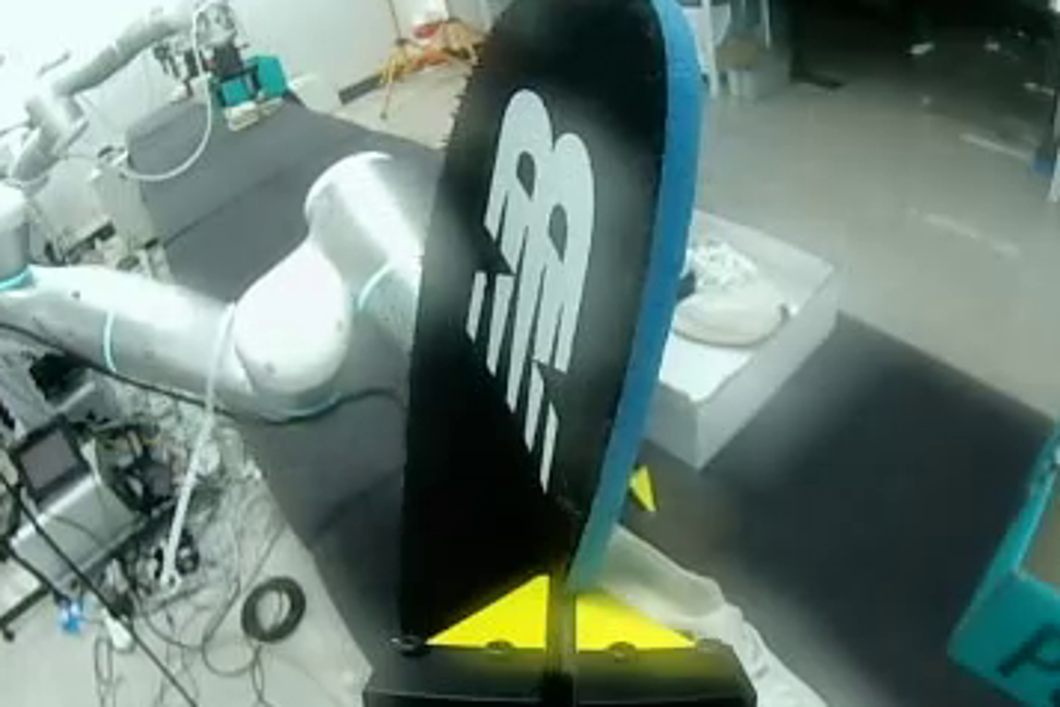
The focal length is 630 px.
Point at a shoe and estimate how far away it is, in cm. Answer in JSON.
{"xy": [731, 313], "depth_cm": 75.5}
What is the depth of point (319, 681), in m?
1.293
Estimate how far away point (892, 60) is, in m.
3.658
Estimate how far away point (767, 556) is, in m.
0.557
